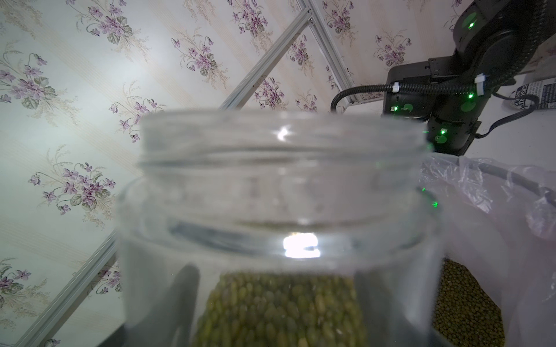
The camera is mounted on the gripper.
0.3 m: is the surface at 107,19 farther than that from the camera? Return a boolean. true
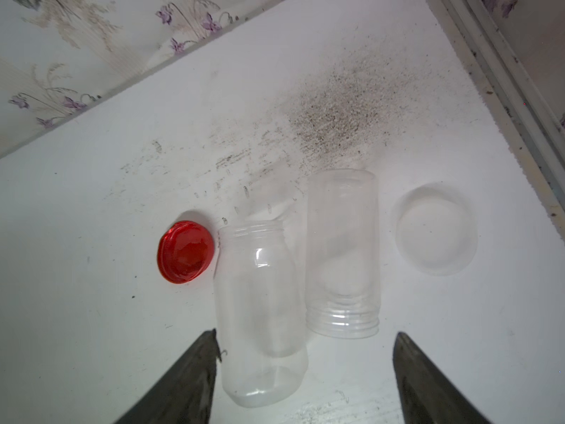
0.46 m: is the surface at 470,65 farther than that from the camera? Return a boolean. false
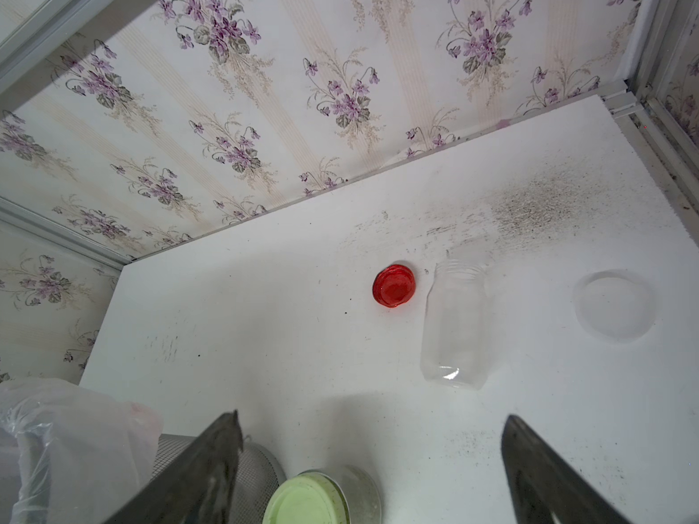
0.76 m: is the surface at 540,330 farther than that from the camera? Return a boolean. false
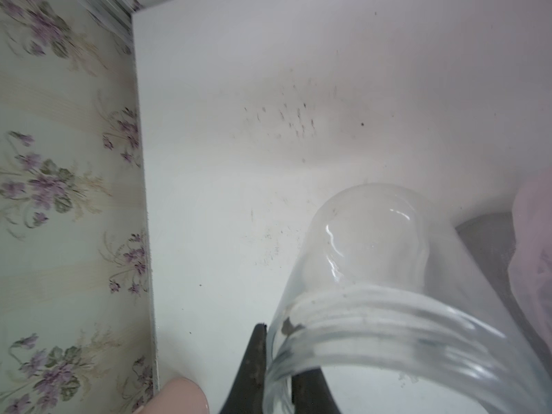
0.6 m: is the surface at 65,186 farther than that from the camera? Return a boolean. false
